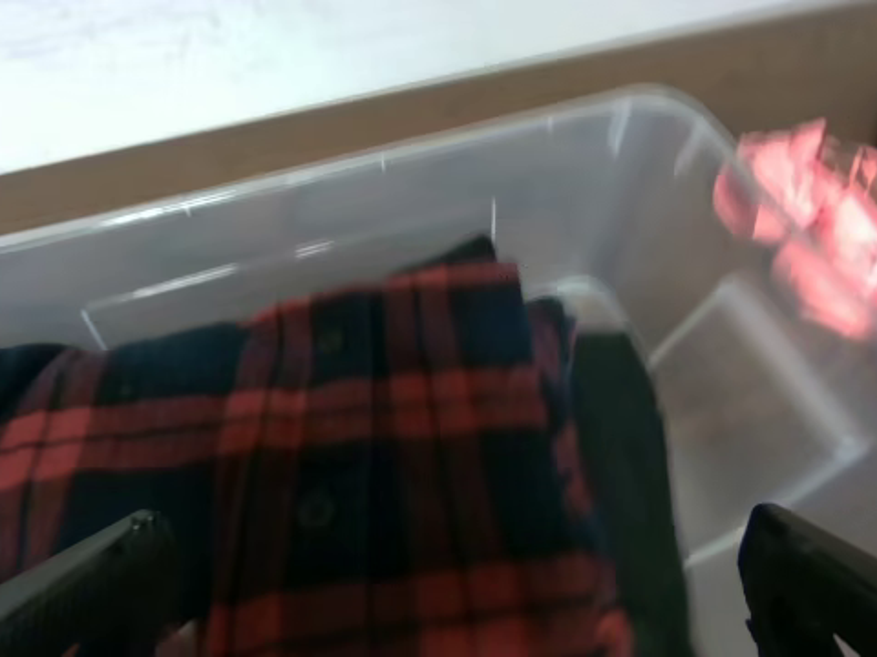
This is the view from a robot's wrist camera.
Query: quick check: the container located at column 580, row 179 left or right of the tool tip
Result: right
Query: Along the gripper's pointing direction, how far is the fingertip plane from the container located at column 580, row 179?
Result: approx. 0.24 m
